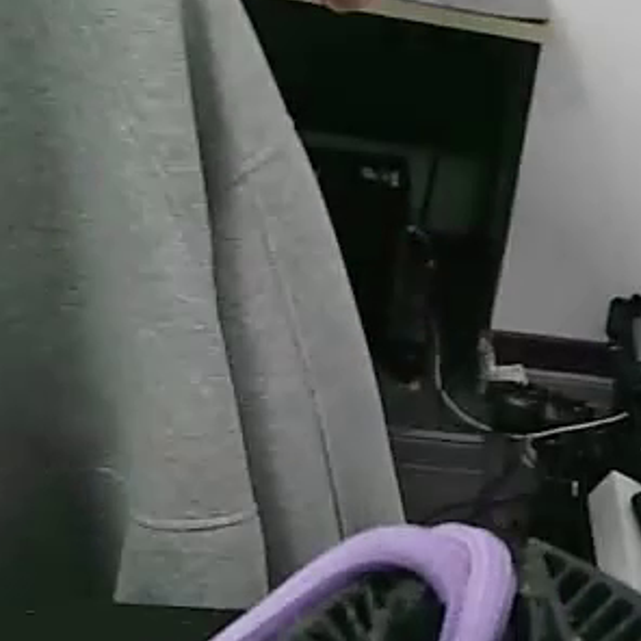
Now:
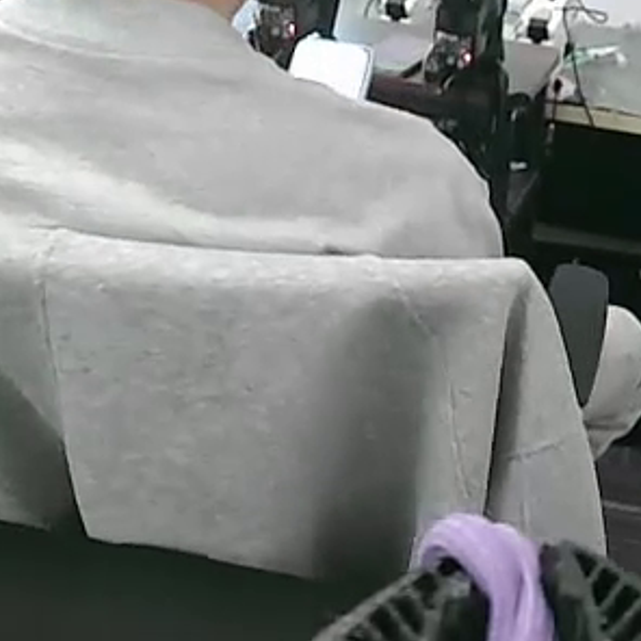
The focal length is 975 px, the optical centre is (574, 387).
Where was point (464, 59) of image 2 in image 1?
out of view
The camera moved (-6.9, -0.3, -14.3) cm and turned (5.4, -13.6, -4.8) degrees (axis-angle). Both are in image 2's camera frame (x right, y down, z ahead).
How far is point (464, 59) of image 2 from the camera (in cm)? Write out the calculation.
Match in image 1: out of view, so can't triangulate
Depth ≈ 113.3 cm
